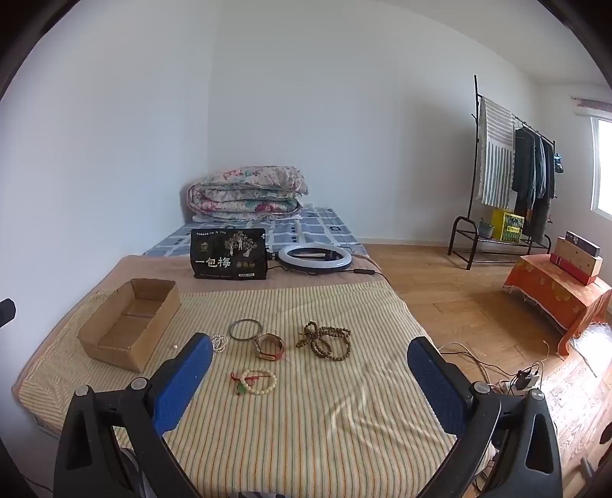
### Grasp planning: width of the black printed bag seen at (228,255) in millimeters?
155

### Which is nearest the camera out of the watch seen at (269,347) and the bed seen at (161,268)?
watch

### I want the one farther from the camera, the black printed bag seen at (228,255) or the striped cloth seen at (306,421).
black printed bag

